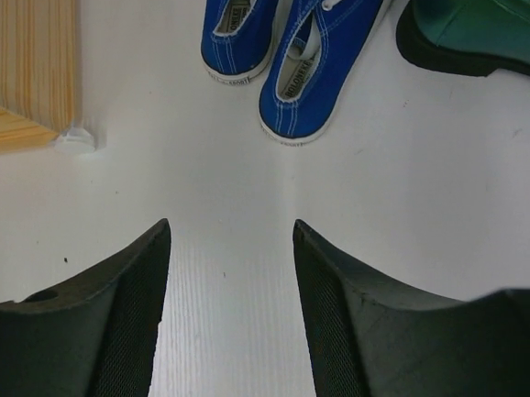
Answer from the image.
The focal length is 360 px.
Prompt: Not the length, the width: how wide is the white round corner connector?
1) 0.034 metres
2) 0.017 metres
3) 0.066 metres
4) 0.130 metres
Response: 1

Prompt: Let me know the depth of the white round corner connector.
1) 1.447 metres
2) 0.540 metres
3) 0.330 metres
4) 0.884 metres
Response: 3

